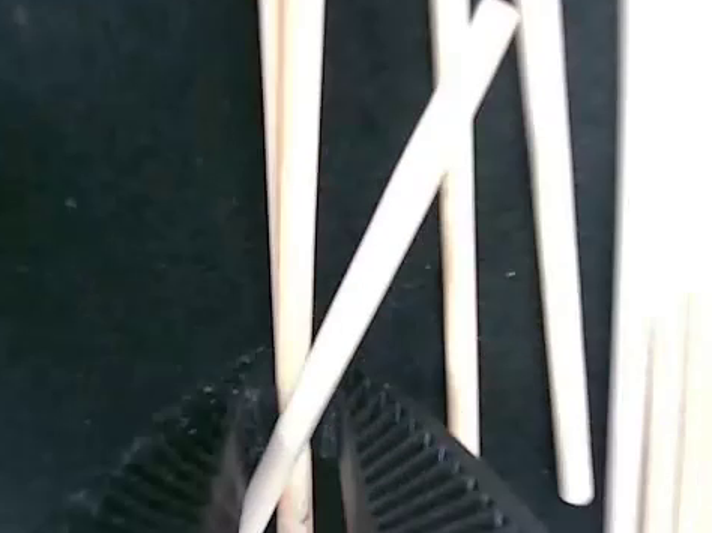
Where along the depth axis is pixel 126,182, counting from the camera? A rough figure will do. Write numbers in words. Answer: Thirteen centimetres.
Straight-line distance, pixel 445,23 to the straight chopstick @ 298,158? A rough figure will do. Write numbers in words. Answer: Four centimetres.
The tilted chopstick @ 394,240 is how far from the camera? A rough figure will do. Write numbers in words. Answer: Thirteen centimetres.
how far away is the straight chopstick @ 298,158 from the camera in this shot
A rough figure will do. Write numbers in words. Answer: Twelve centimetres.
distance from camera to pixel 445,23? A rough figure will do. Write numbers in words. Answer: Twelve centimetres.
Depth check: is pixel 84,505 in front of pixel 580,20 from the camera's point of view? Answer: Yes.
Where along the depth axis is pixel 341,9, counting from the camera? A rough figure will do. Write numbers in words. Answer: Twelve centimetres.
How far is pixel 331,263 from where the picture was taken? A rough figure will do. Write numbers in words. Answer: Thirteen centimetres.
